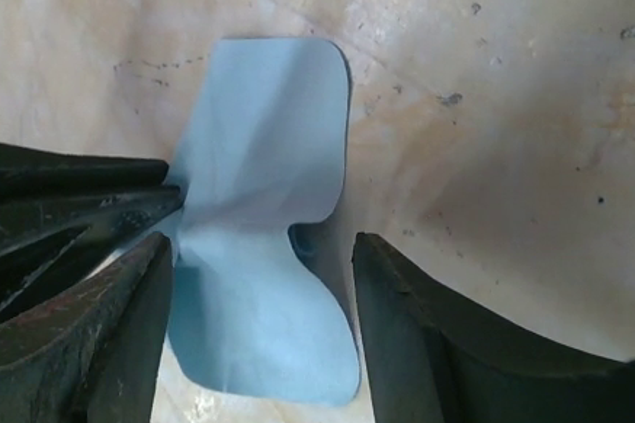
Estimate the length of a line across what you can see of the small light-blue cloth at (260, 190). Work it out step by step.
True span: about 12.2 cm
Endpoints: (257, 39), (265, 398)
Apparent span = sqrt((265 - 257)^2 + (398 - 39)^2) = 359 px
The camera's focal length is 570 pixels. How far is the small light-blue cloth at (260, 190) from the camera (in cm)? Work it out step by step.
Distance = focal length * true span / apparent span = 570 * 12.2 / 359 = 19.4 cm
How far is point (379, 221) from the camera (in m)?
0.161
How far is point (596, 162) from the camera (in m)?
0.125
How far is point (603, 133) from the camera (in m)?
0.123
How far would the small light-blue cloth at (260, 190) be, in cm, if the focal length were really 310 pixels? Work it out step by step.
Distance = focal length * true span / apparent span = 310 * 12.2 / 359 = 10.5 cm
